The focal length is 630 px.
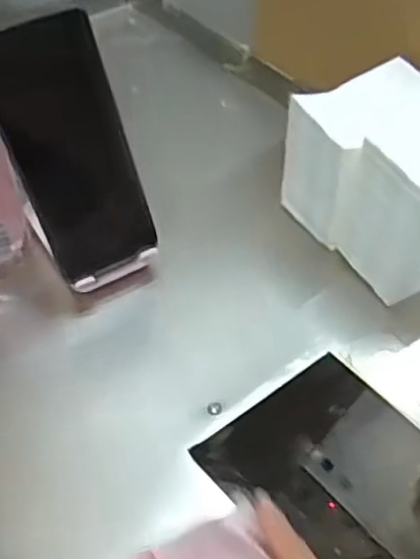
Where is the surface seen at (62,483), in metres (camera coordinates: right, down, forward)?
(-0.114, 0.159, 0.481)

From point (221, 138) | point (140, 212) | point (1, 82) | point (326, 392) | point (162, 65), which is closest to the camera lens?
point (1, 82)

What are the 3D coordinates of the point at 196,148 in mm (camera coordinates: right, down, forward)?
(-11, -115, 604)

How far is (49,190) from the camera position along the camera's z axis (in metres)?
0.45

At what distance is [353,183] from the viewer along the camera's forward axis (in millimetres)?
449

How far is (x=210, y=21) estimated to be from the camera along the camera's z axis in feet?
2.76

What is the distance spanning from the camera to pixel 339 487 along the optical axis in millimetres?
530

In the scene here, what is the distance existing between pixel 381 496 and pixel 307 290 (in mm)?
186

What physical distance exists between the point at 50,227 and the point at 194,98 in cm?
26.8

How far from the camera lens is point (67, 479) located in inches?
19.00

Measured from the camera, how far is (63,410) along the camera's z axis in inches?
19.23

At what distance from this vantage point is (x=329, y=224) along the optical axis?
0.48m

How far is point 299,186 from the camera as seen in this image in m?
0.51

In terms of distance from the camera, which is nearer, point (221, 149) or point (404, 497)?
point (404, 497)

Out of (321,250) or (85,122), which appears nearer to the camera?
(85,122)

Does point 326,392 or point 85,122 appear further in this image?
point 326,392

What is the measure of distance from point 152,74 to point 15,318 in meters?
0.31

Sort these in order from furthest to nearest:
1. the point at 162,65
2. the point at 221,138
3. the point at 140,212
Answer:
1. the point at 162,65
2. the point at 221,138
3. the point at 140,212

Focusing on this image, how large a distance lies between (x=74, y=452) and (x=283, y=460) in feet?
0.60

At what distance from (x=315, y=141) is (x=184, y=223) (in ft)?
0.44

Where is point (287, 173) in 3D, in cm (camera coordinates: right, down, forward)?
(6.2, -8.1, 51.9)

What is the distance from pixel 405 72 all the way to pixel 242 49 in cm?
21.1

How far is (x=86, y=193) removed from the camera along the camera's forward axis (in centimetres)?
45.5
